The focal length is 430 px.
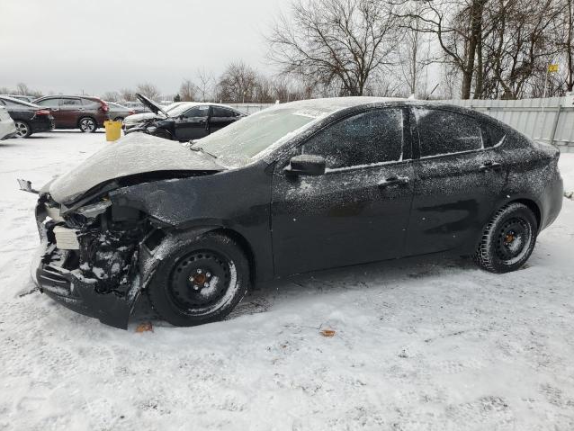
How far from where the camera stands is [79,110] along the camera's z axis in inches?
714

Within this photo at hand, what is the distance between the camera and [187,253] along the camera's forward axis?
9.14ft

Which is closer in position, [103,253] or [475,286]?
[103,253]

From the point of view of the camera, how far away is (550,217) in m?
4.13

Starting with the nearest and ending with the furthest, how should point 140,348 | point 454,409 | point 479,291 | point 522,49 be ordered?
point 454,409 → point 140,348 → point 479,291 → point 522,49

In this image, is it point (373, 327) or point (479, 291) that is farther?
point (479, 291)

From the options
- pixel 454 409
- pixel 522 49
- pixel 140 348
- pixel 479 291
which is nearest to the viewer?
pixel 454 409

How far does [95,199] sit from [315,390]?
177 centimetres

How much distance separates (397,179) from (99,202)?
84.3 inches

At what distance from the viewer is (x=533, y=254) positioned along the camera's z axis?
14.7 ft

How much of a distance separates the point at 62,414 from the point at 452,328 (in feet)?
7.87

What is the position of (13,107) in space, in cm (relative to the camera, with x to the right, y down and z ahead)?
(-897, -355, 1418)

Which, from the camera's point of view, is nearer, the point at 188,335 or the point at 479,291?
the point at 188,335

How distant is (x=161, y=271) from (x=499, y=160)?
2.96m

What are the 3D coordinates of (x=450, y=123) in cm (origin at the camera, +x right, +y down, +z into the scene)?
(139, -78, 367)

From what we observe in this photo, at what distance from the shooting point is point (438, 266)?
4.12 m

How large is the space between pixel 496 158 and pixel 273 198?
2.11m

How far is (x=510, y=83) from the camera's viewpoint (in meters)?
22.5

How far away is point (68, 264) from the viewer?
2.93 meters

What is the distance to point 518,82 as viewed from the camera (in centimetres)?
2232

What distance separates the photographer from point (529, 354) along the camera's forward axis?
2.69 meters

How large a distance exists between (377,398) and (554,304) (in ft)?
6.39

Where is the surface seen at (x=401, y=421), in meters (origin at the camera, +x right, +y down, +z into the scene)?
(0.56, 1.00, 2.10)
